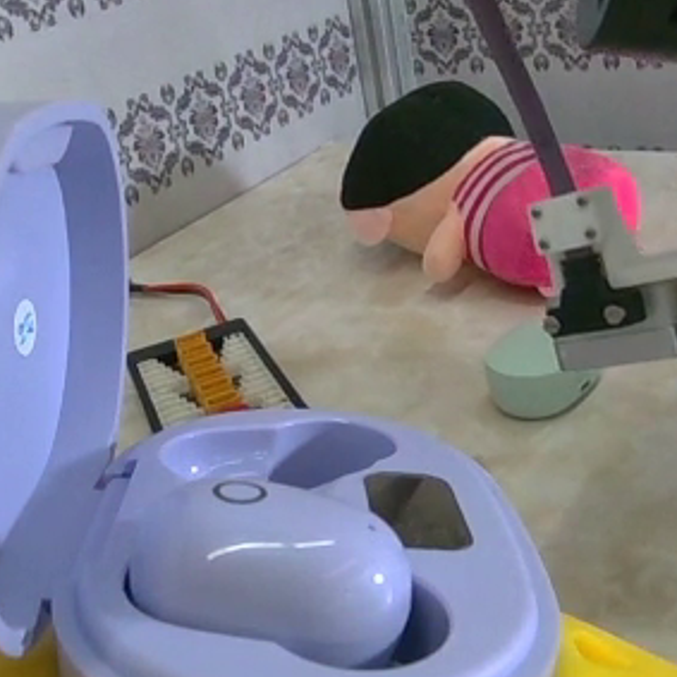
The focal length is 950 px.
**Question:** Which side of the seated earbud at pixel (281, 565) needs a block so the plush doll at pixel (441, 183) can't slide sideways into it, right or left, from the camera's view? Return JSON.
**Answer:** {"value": "right"}

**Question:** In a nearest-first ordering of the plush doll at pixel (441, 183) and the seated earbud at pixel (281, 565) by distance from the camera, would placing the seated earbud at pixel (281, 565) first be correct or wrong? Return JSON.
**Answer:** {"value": "correct"}

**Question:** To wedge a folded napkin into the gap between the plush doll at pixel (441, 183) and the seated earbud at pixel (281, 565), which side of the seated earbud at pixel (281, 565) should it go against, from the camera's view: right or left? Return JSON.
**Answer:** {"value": "right"}

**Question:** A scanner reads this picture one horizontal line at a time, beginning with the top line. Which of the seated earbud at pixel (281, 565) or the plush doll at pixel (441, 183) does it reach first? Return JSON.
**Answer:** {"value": "the plush doll"}

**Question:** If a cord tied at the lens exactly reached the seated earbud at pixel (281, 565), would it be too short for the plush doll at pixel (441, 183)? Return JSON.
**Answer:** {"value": "yes"}

